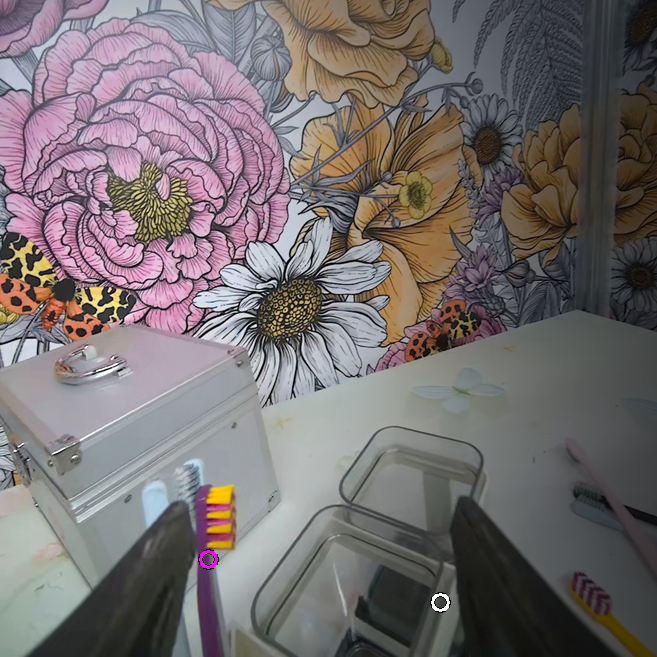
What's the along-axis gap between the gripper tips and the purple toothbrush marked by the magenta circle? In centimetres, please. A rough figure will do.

The purple toothbrush marked by the magenta circle is 3 centimetres ahead.

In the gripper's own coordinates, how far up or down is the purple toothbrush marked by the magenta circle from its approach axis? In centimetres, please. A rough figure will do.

Roughly 6 centimetres down.

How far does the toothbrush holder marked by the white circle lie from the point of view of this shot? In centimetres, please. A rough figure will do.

Around 17 centimetres.

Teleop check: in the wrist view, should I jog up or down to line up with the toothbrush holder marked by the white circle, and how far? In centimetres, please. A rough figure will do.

Jog 10 centimetres down.

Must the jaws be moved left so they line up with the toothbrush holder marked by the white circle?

No

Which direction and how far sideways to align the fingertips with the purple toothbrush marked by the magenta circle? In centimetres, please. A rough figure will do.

For the purple toothbrush marked by the magenta circle: 5 centimetres left.

